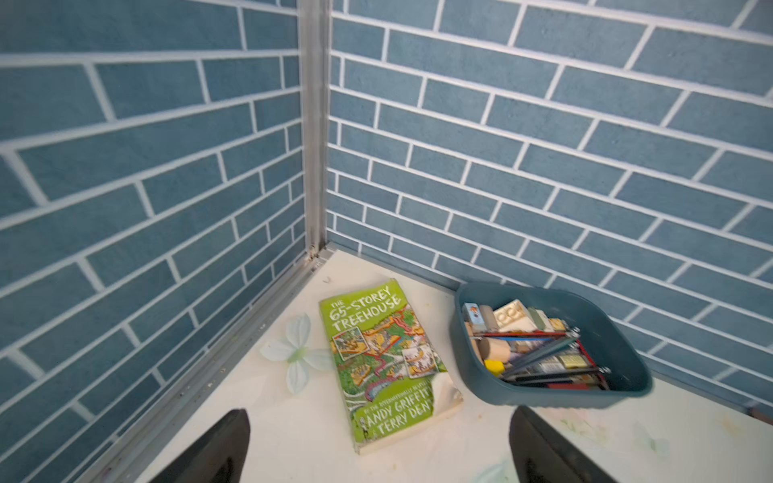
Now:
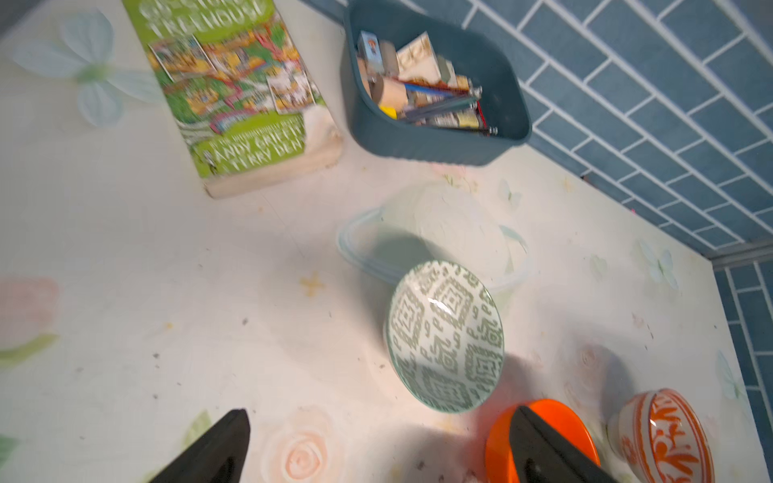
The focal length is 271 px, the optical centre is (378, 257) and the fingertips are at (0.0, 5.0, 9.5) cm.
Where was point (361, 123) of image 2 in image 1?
[473, 379]
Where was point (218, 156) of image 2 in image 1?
[369, 421]
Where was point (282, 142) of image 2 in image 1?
[414, 405]
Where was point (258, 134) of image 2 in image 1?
[397, 398]
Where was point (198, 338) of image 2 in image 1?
out of view
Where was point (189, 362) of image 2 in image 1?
out of view
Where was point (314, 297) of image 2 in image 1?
out of view
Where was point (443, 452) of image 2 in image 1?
out of view
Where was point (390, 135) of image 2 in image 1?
[500, 391]
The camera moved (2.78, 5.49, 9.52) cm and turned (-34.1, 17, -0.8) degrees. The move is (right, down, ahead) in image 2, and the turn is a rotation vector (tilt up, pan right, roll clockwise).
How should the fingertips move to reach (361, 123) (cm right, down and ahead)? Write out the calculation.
In image 1: (473, 379)
Lens distortion: small, but non-square pixels can throw off triangulation
Depth by eye ≈ 28.6 cm
Right of the camera ≈ -1.8 cm
Down from the camera ≈ -13.3 cm
Offset = (right, down, depth) - fingertips = (-1.8, -13.3, 28.6) - (0.0, 5.0, 9.5) = (-1.8, -18.3, 19.1) cm
Between the fingers? no
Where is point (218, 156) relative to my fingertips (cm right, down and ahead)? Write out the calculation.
In image 1: (369, 421)
Lens distortion: small, but non-square pixels can throw off triangulation
Depth by eye ≈ 22.5 cm
Right of the camera ≈ -13.3 cm
Down from the camera ≈ -7.9 cm
Offset = (right, down, depth) - fingertips = (-13.3, -7.9, 22.5) - (0.0, 5.0, 9.5) = (-13.3, -12.9, 13.0) cm
Between the fingers? no
